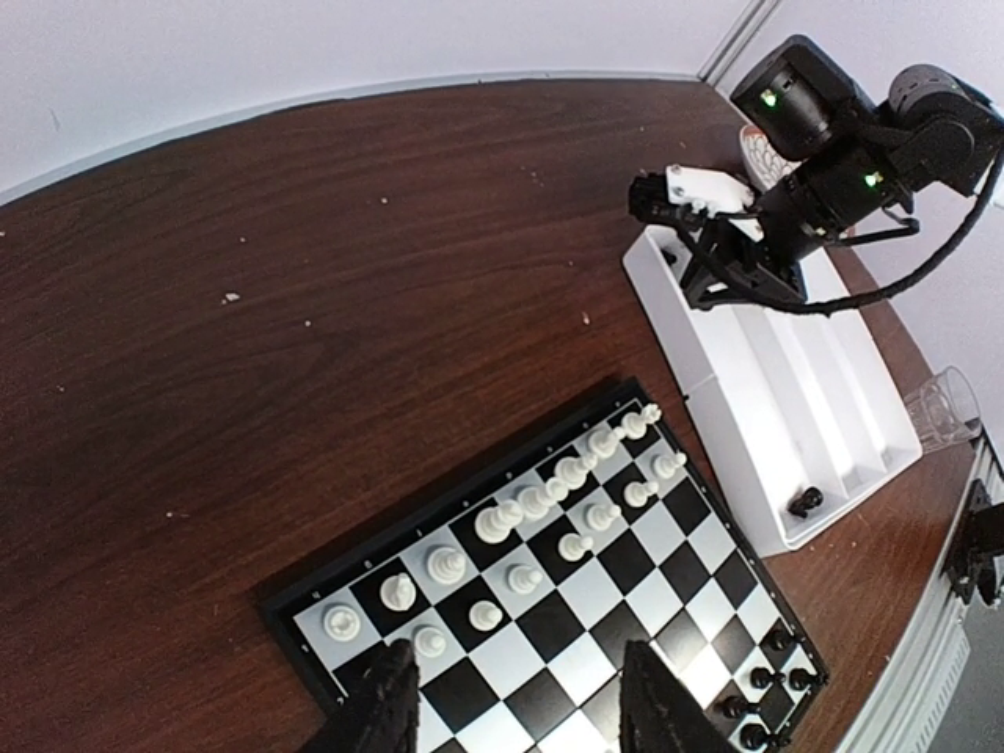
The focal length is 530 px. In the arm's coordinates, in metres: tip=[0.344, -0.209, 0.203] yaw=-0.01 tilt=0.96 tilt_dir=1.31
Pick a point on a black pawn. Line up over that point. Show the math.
Black pawn: pixel (761, 678)
Spot straight below the gripper: (402, 654)
Offset right in the image ≈ 0.235 m
Offset up in the image ≈ -0.027 m
Image right, in the arm's axes = (cos(yaw), sin(yaw)) = (cos(-0.01), sin(-0.01)) = (1.000, -0.010)
Image up, in the arm's axes = (-sin(yaw), cos(yaw)) = (0.010, 1.000)
Move = offset right × image right + offset up × image up = 0.235 × (1.000, -0.010) + (-0.027) × (0.010, 1.000) = (0.235, -0.029) m
Goal = tip + move = (0.344, -0.209) + (0.235, -0.029) = (0.579, -0.238) m
Distance to move = √(0.235² + (-0.029)²) = 0.237 m
Lined up before the move (within 0.02 m)? 0.237 ≥ 0.02, so no
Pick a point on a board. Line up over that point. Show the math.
Board: pixel (670, 579)
Spot straight below the gripper: (402, 654)
Offset right in the image ≈ 0.162 m
Offset up in the image ≈ 0.046 m
Image right, in the arm's axes = (cos(yaw), sin(yaw)) = (cos(-0.01), sin(-0.01)) = (1.000, -0.010)
Image up, in the arm's axes = (-sin(yaw), cos(yaw)) = (0.010, 1.000)
Move = offset right × image right + offset up × image up = 0.162 × (1.000, -0.010) + 0.046 × (0.010, 1.000) = (0.162, 0.044) m
Goal = tip + move = (0.344, -0.209) + (0.162, 0.044) = (0.506, -0.165) m
Distance to move = √(0.162² + 0.044²) = 0.168 m
Lined up before the move (within 0.02 m)? 0.168 ≥ 0.02, so no
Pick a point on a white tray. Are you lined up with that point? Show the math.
White tray: pixel (796, 408)
Spot straight below the gripper: (402, 654)
Offset right in the image ≈ 0.309 m
Offset up in the image ≈ 0.185 m
Image right, in the arm's axes = (cos(yaw), sin(yaw)) = (cos(-0.01), sin(-0.01)) = (1.000, -0.010)
Image up, in the arm's axes = (-sin(yaw), cos(yaw)) = (0.010, 1.000)
Move = offset right × image right + offset up × image up = 0.309 × (1.000, -0.010) + 0.185 × (0.010, 1.000) = (0.311, 0.182) m
Goal = tip + move = (0.344, -0.209) + (0.311, 0.182) = (0.655, -0.027) m
Distance to move = √(0.311² + 0.182²) = 0.360 m
Lined up (within 0.02 m)? 0.360 ≥ 0.02, so no
